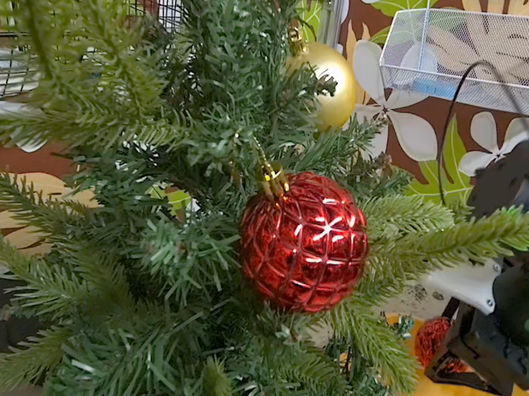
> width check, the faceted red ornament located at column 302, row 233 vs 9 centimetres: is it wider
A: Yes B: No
B
